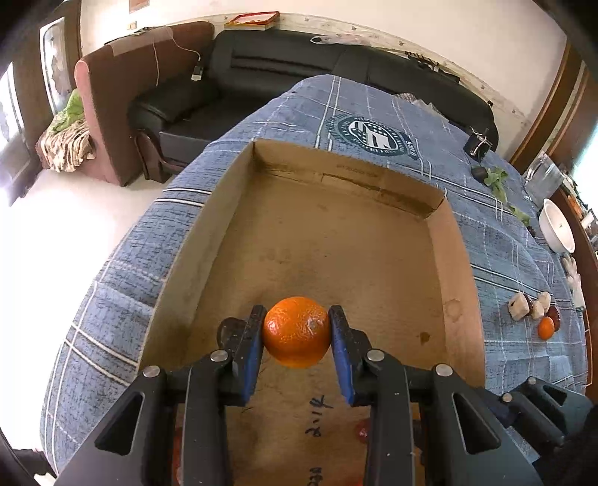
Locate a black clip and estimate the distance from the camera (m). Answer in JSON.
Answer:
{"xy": [477, 144], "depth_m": 0.355}

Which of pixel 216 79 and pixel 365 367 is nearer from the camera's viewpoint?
pixel 365 367

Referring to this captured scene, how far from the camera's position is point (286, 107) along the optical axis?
0.306 meters

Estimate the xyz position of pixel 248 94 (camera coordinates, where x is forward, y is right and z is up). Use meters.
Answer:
(1.061, -0.277, 0.886)

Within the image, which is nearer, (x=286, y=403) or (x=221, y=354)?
(x=221, y=354)

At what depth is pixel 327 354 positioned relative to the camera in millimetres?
133

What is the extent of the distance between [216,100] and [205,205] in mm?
1325

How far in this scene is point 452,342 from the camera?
14.3 centimetres

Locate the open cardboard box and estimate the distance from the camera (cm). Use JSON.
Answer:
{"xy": [446, 224], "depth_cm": 19.1}

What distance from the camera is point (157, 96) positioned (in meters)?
0.832

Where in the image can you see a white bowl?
(558, 229)

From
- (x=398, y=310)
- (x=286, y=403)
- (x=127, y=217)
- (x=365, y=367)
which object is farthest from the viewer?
(x=127, y=217)

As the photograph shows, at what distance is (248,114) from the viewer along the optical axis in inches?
38.73

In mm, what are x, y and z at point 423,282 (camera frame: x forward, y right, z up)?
(177, 108, -27)

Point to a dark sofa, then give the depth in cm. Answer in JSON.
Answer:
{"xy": [299, 60], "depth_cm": 92.5}

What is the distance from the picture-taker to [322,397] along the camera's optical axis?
118 millimetres

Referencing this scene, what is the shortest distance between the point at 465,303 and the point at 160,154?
4.374 ft

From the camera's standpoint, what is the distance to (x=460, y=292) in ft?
0.506

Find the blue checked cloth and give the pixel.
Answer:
(504, 254)

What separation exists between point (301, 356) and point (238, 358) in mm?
33

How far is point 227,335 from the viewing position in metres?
0.116

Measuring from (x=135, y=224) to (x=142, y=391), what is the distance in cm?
16.0
